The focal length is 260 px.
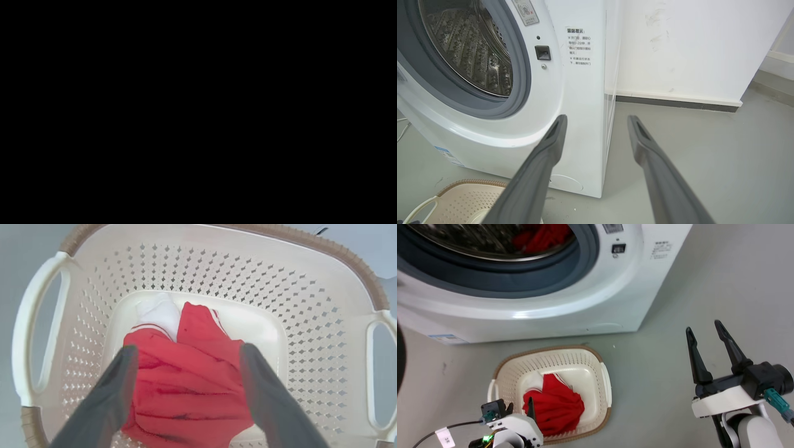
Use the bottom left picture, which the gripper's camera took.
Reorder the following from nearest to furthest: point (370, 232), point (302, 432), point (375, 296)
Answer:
1. point (302, 432)
2. point (375, 296)
3. point (370, 232)

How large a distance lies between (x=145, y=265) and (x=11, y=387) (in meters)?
0.236

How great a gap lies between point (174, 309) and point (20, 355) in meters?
0.213

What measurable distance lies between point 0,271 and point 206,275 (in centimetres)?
28.9

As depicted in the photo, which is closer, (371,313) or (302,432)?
(302,432)

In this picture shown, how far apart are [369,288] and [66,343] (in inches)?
11.30

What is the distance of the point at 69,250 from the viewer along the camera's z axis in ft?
0.666

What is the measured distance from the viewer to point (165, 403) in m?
0.278

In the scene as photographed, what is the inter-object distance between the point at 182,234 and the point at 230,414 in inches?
7.42

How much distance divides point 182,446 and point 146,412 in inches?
2.14

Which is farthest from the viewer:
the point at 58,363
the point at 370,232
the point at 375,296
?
the point at 370,232

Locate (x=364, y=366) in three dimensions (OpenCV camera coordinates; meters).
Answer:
(0.168, 0.031, 0.261)

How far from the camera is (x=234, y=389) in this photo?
0.879 feet

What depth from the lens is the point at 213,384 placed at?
0.892ft

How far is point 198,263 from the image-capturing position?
300mm

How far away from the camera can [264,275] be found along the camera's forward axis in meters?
0.304

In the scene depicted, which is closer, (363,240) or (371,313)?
(371,313)

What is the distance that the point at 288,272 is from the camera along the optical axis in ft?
0.948

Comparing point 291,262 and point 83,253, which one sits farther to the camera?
point 291,262

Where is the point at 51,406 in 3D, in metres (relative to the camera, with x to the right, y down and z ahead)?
(-0.113, 0.054, 0.196)

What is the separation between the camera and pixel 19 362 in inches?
6.33

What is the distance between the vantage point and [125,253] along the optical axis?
260mm

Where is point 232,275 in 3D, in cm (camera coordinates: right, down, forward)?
(4.1, -7.3, 31.8)
